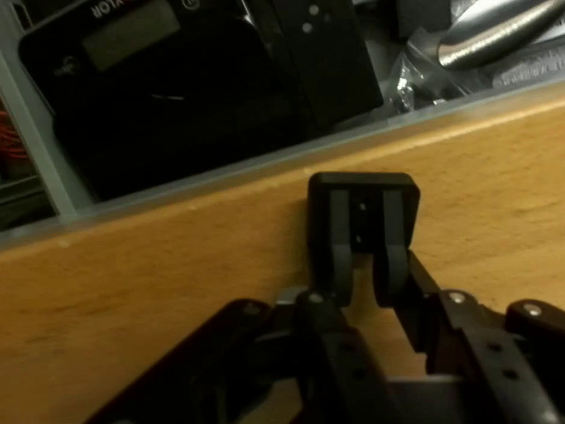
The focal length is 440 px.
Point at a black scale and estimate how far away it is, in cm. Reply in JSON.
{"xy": [190, 84], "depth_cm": 27.9}
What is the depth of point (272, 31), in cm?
27.0
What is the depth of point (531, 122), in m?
0.168
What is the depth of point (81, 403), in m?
0.231
